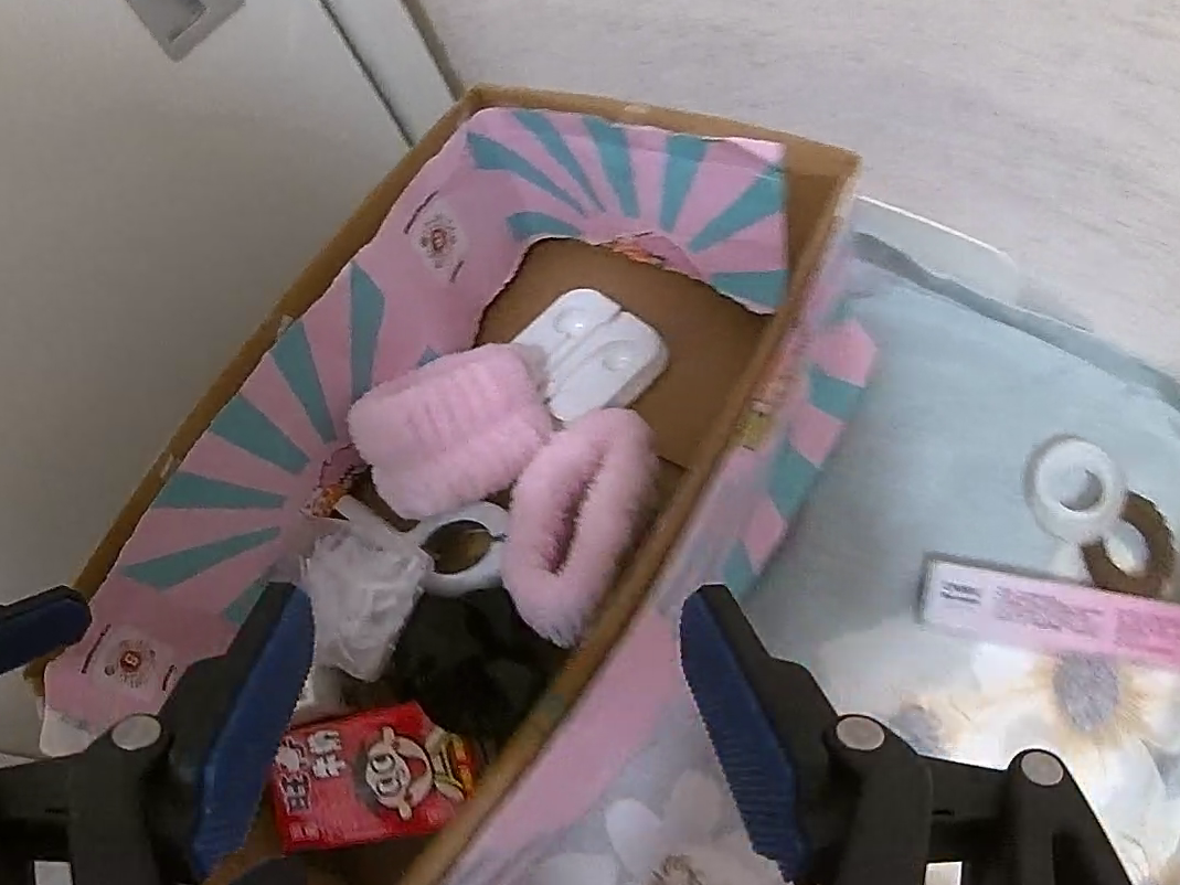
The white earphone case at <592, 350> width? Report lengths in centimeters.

Roughly 4.9 centimeters

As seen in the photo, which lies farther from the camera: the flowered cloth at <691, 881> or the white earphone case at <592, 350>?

The white earphone case

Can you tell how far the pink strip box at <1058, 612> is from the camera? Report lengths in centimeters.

Roughly 15.7 centimeters

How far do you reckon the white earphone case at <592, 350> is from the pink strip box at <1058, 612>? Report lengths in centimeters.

Roughly 20.3 centimeters

